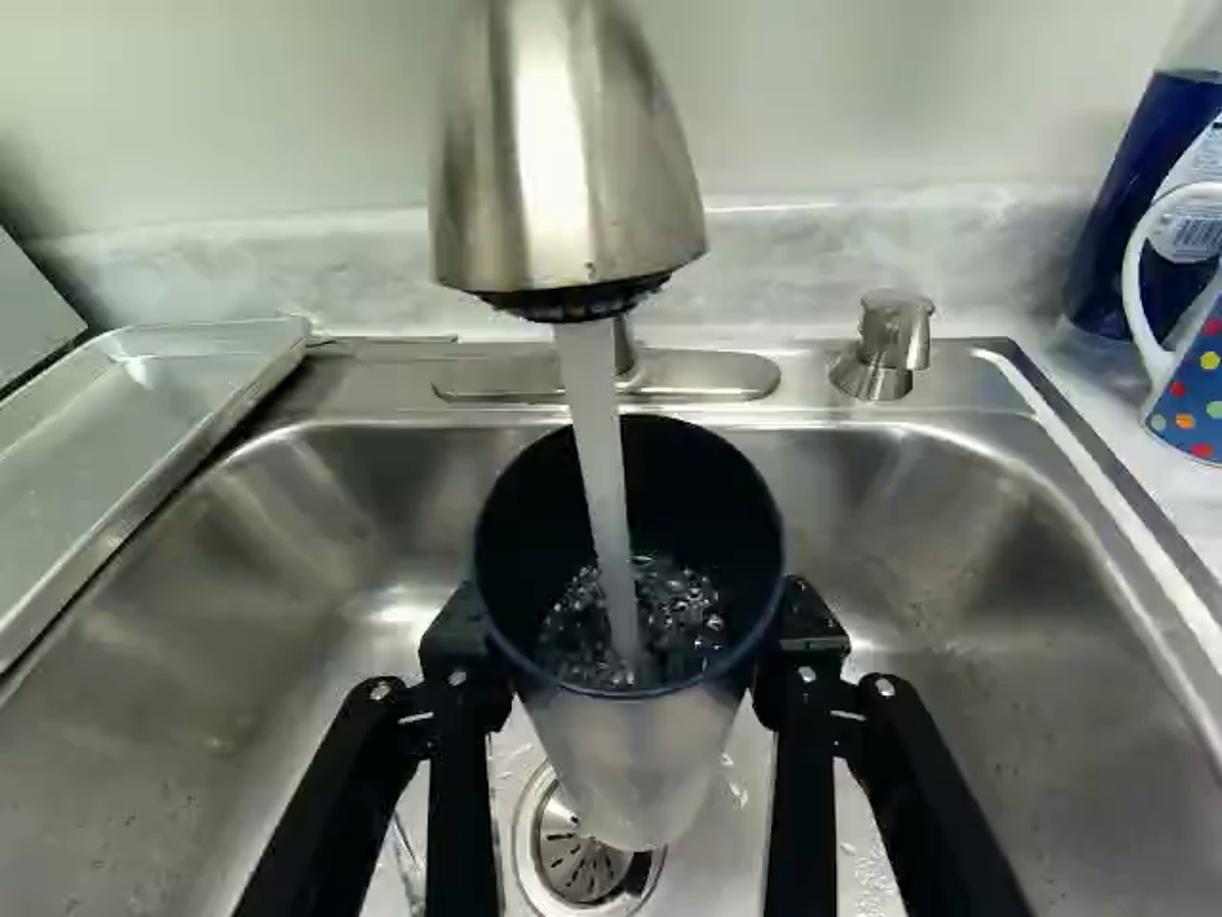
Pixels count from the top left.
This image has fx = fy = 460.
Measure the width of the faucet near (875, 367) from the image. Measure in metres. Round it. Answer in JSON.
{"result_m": 0.05}
